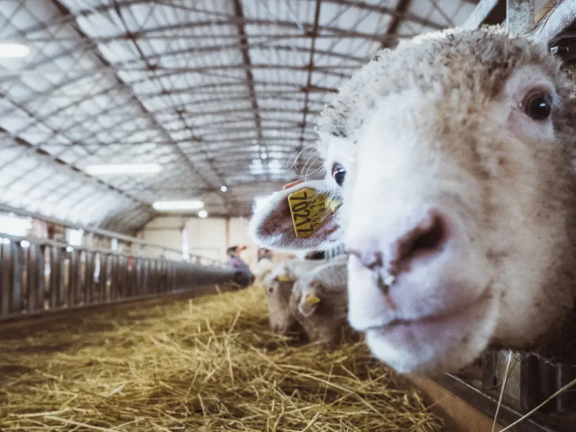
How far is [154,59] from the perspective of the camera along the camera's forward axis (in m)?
11.5

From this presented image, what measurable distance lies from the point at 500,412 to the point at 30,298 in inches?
205

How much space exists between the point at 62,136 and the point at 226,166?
8334mm

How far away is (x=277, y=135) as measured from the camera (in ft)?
58.9

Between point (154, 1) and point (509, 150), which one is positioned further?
point (154, 1)

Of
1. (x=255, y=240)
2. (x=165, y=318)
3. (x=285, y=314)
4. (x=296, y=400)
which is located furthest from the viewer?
(x=165, y=318)

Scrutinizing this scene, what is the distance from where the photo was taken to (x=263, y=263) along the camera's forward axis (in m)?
11.9

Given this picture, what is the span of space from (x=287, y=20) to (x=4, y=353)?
866 centimetres

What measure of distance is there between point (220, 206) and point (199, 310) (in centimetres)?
2195

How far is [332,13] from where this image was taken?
31.7 ft

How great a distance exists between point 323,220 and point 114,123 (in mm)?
14778

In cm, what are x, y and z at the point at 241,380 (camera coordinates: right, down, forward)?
(-24, 85, 243)

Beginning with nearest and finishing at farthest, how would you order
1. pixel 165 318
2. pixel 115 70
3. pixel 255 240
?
pixel 255 240
pixel 165 318
pixel 115 70

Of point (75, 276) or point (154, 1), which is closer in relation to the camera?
point (75, 276)

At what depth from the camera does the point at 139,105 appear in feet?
46.4

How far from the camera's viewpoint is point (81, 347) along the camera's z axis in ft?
12.7

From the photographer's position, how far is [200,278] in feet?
47.3

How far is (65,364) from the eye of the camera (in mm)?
3092

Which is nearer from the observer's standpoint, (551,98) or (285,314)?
(551,98)

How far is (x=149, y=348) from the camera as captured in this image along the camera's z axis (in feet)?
11.4

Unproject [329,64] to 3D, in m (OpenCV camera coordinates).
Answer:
(1.04, -3.84, 11.97)

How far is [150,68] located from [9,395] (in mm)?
10018

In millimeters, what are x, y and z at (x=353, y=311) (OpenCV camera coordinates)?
(120, 175, 868)
